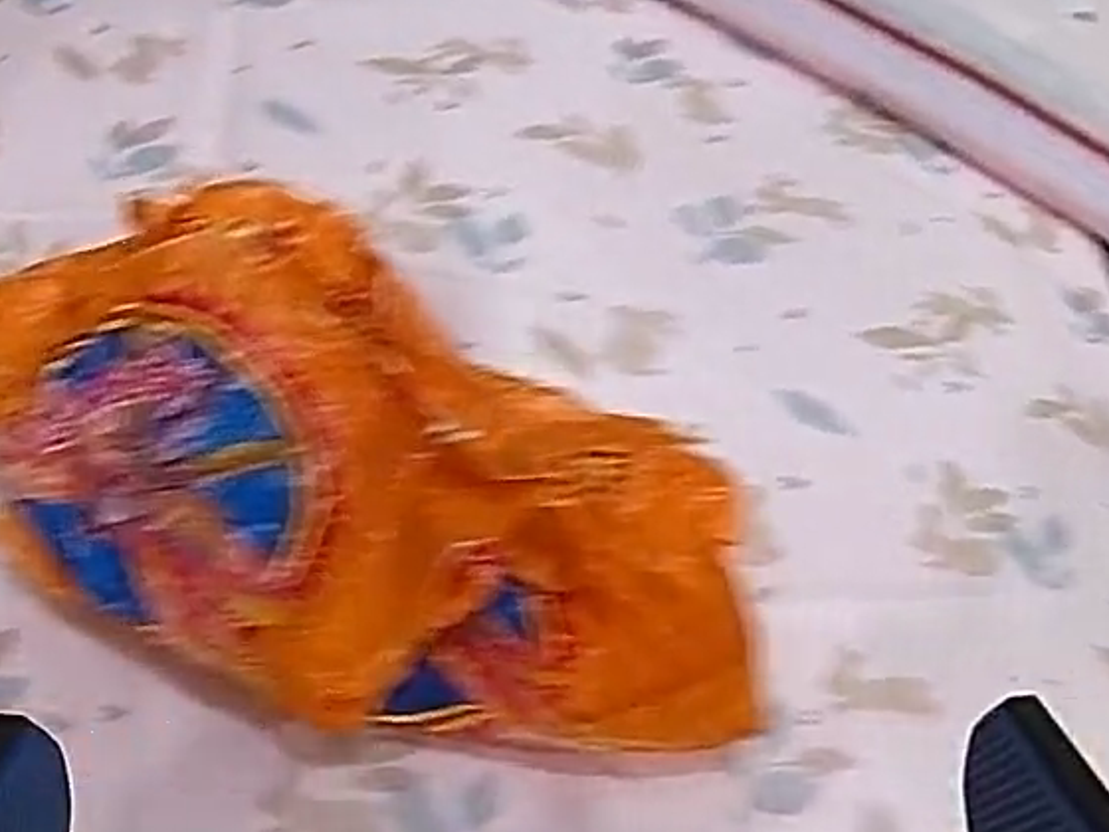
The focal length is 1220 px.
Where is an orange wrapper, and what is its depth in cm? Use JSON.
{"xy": [244, 448], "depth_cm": 23.1}
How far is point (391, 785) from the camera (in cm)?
22.4
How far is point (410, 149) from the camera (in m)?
0.335
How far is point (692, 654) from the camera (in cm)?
23.3
